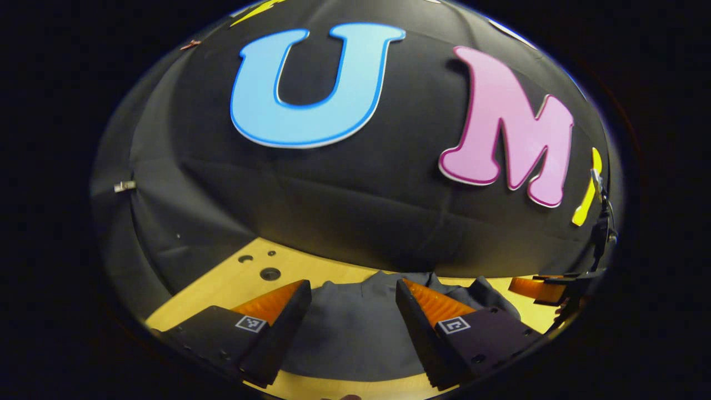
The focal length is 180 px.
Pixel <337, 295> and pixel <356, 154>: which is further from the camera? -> pixel <337, 295>
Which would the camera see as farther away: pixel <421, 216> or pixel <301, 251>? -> pixel <301, 251>
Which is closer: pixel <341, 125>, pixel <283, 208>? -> pixel <341, 125>
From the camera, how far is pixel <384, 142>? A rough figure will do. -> 251mm
